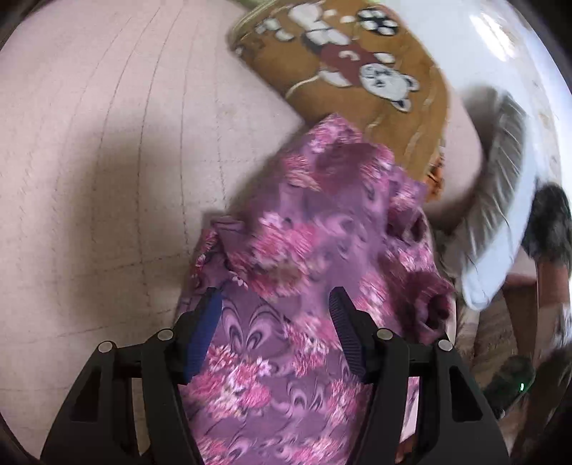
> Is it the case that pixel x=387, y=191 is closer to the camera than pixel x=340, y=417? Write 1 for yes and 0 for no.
0
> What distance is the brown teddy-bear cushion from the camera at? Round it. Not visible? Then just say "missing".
24 cm
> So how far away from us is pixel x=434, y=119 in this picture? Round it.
26 cm
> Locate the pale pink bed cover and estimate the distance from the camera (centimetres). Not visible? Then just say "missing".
x=107, y=161, 12 cm
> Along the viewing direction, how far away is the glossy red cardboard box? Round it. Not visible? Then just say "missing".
missing
